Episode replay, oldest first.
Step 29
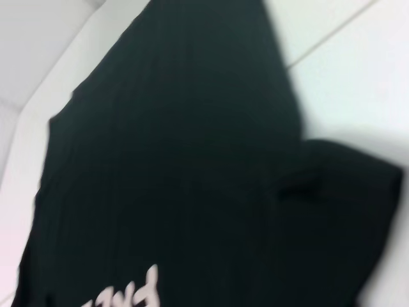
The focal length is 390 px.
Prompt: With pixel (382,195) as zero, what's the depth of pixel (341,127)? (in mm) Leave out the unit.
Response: 41

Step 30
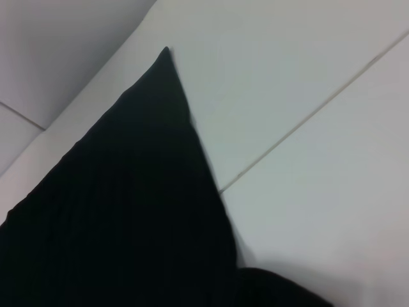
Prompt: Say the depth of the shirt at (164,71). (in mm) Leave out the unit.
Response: 549

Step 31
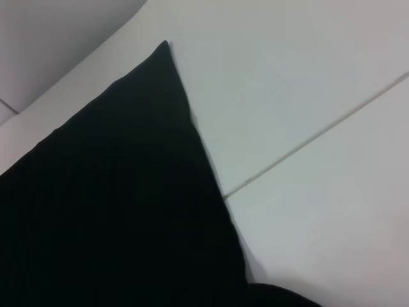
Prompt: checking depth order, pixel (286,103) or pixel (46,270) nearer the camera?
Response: pixel (286,103)

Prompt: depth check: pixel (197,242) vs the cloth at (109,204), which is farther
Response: cloth at (109,204)

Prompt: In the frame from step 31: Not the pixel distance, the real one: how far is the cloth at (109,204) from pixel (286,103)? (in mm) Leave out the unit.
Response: 203

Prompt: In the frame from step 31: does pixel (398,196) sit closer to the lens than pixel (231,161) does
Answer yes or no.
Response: Yes

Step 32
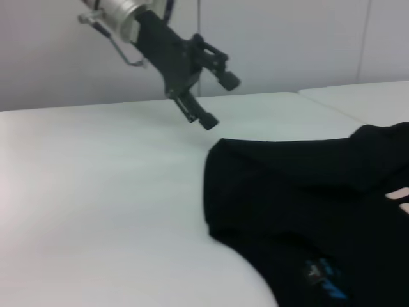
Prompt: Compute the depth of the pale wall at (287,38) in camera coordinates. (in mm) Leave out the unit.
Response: 821

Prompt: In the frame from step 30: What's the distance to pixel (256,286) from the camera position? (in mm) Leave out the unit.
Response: 249

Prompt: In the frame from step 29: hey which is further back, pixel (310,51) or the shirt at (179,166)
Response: shirt at (179,166)

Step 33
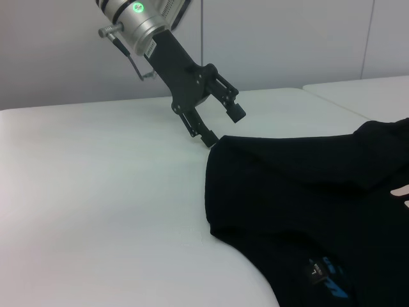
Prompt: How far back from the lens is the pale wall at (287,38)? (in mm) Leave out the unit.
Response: 816

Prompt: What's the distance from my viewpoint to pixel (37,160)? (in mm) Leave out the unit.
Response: 486

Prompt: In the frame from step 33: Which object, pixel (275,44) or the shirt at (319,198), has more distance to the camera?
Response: pixel (275,44)

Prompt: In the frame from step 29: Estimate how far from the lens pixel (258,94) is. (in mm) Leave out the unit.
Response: 342

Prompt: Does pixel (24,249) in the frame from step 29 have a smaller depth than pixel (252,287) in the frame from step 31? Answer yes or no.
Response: No

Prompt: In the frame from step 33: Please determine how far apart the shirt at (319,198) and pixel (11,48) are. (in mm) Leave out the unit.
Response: 574

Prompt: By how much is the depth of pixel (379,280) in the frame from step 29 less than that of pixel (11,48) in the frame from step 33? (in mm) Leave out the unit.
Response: 460

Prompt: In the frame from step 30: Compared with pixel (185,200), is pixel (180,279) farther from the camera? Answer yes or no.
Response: No

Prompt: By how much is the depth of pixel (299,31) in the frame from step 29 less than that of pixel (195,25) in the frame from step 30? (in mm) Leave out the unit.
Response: 238

